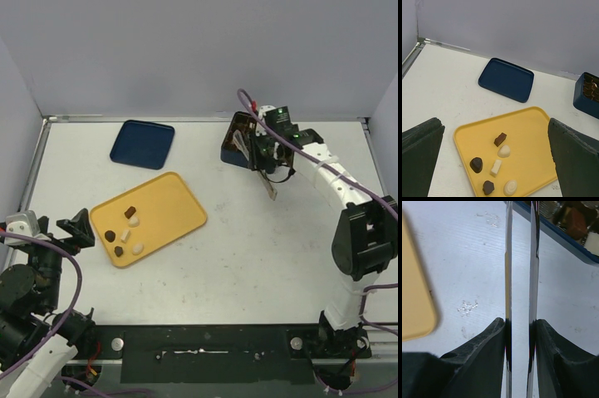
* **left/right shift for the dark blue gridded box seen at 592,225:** right 91 millimeters
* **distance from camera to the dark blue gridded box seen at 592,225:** 225 millimeters
